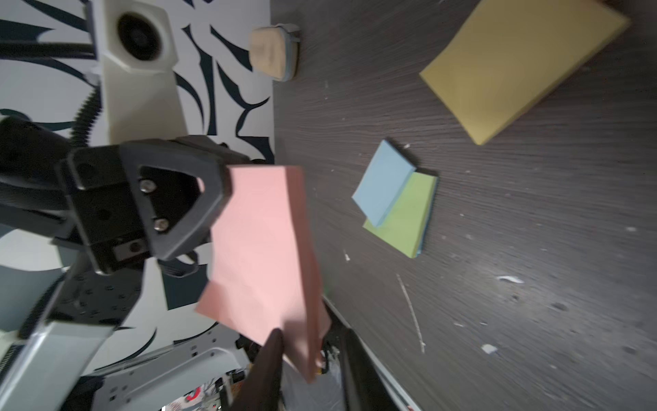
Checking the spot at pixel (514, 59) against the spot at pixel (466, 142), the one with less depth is the spot at pixel (514, 59).
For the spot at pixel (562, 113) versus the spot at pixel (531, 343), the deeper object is the spot at pixel (531, 343).
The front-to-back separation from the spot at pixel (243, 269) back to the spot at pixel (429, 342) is 5 in.
